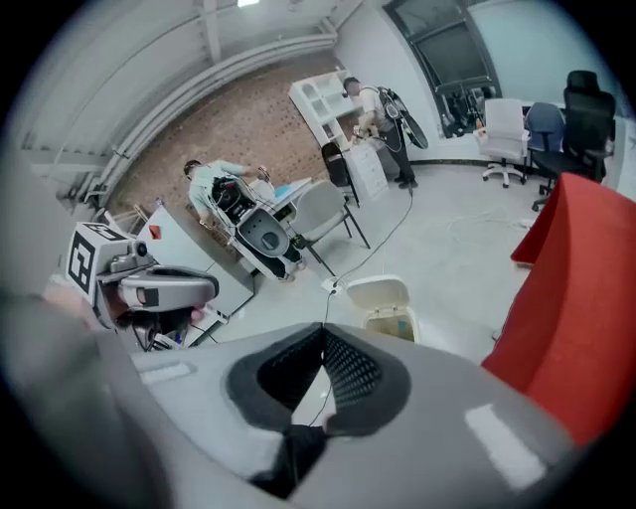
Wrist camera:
Of pixel (278, 126) and the bin at (388, 310), the camera is closer to the bin at (388, 310).
Measured from the camera, pixel (372, 162) is 175.9 centimeters away.
Relative to pixel (369, 327), pixel (327, 117) is further back by 109.4 centimeters.
Pixel (430, 298) lies at roughly 78.5 centimeters from the camera.
The distance from the camera to pixel (281, 335) is 8.5 centimeters.
The bin at (388, 310) and pixel (278, 126) sit about 242.4 centimeters from each other.
In camera coordinates, pixel (193, 340) has a depth of 156.8 centimeters.
Pixel (372, 162) lies at a distance from pixel (327, 117) of about 87.6 centimeters.
